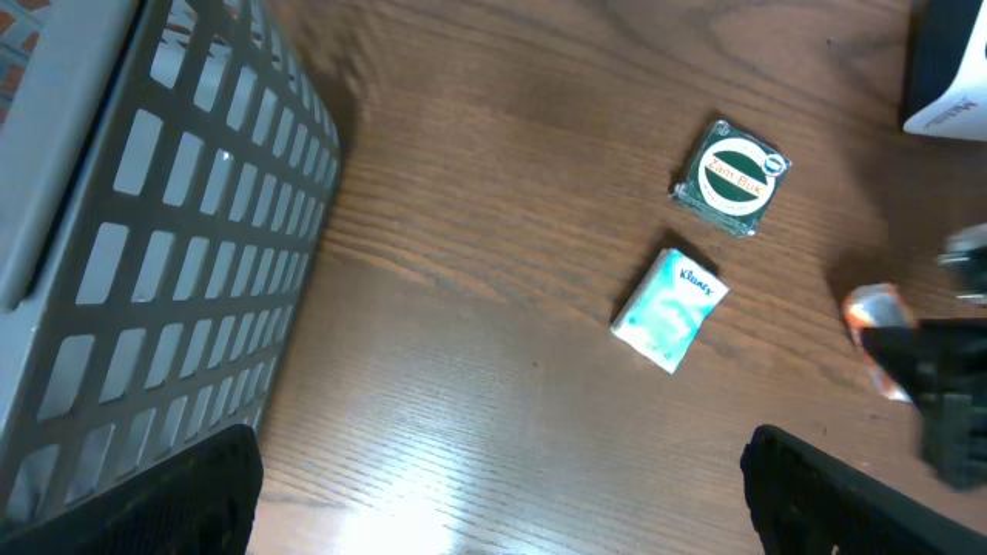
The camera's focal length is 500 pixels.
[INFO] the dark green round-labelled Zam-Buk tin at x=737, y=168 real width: 6.3 centimeters.
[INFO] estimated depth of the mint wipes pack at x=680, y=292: 34.8 centimeters.
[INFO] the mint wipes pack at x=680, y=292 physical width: 4.9 centimeters.
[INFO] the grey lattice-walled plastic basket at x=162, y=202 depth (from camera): 17.4 centimeters.
